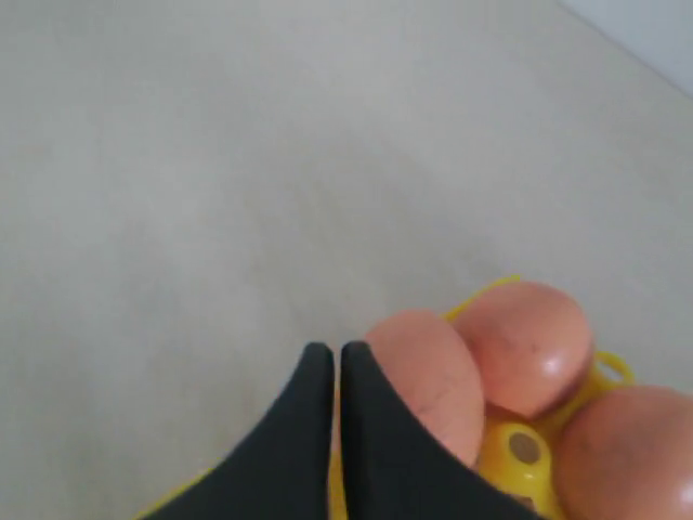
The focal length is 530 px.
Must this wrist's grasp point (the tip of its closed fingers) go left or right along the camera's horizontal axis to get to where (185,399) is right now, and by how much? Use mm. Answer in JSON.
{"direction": "left", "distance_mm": 62}

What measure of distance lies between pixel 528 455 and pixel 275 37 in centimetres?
33.2

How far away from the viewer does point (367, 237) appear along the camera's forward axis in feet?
0.905

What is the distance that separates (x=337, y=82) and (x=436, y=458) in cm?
32.1

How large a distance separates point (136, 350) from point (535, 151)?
0.257m

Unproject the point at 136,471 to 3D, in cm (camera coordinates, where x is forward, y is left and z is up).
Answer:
(19.2, 7.4, -8.4)

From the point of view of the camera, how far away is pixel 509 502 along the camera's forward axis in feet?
0.206

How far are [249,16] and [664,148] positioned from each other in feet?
1.007

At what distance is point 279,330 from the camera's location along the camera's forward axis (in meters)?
0.235

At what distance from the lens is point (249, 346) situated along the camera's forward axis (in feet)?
0.749

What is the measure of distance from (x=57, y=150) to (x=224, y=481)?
0.278m

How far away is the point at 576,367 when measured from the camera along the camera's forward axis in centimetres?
16.5

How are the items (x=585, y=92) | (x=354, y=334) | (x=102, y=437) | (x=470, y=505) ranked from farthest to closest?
(x=585, y=92) → (x=354, y=334) → (x=102, y=437) → (x=470, y=505)

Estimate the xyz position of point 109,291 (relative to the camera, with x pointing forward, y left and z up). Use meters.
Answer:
(0.239, 0.104, -0.025)

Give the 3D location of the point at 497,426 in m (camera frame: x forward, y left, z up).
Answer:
(0.167, -0.048, -0.059)

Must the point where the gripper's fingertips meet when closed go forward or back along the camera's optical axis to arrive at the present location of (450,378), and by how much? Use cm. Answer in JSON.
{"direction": "forward", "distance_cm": 3.3}

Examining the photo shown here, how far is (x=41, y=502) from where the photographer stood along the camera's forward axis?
0.596ft

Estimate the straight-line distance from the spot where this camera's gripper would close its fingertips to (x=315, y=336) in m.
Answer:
0.116

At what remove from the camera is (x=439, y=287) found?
260mm

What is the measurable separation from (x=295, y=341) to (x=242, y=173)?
0.360ft

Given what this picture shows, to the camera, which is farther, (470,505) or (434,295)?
(434,295)

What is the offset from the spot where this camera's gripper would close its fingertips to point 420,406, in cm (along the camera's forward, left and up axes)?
(2.7, -2.1, -1.5)

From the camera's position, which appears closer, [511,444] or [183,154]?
[511,444]

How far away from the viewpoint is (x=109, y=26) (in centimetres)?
37.9

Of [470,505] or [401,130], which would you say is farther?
[401,130]

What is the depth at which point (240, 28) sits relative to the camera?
0.396 metres

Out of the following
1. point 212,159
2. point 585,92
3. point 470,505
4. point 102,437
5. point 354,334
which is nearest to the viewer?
point 470,505
